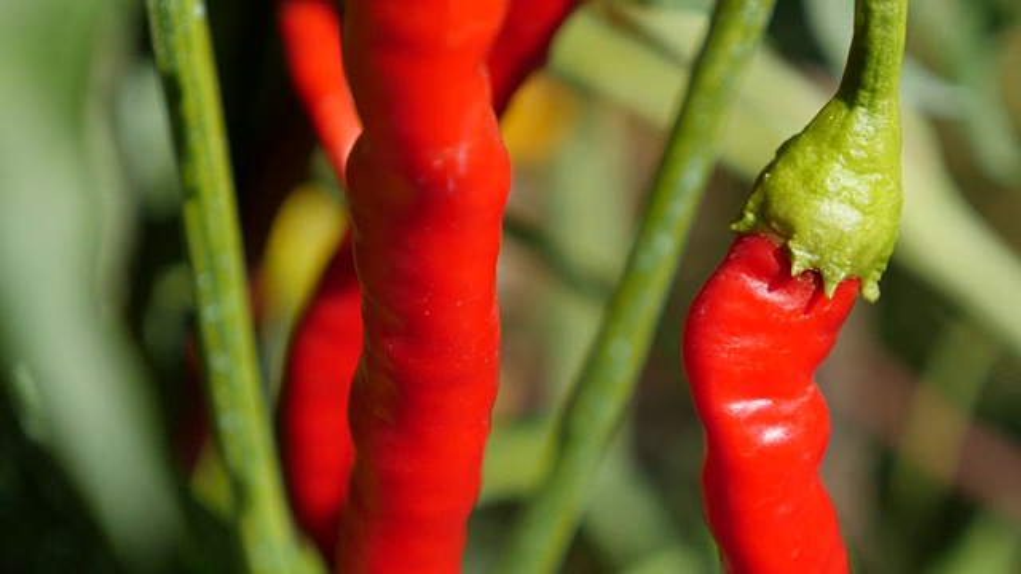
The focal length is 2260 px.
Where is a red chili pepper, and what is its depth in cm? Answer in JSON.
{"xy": [321, 401], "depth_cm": 25.2}
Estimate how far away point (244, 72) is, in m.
0.265
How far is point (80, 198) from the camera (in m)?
0.238
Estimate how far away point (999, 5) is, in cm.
30.2
